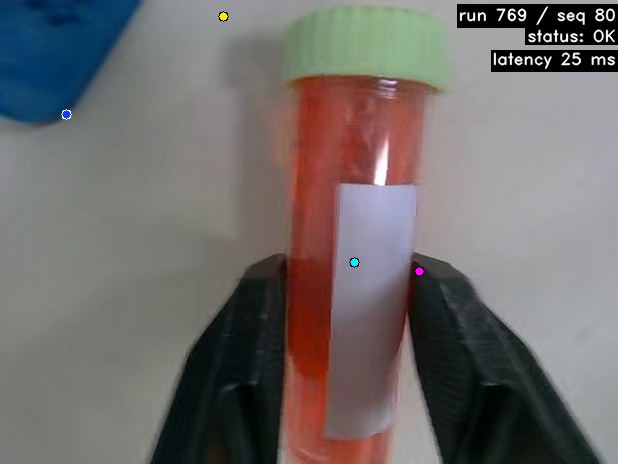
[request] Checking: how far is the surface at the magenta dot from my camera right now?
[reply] 8.9 centimeters or so.
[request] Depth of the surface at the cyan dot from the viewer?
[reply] Approximately 8.3 centimeters.
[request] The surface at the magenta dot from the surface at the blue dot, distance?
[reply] About 10.8 centimeters, straight-line.
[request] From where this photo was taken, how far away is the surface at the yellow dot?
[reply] 10.0 centimeters, roughly.
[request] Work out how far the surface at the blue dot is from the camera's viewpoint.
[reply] Somewhere near 11.0 centimeters.
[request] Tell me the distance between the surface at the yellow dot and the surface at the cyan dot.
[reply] Looks like 7.3 centimeters.
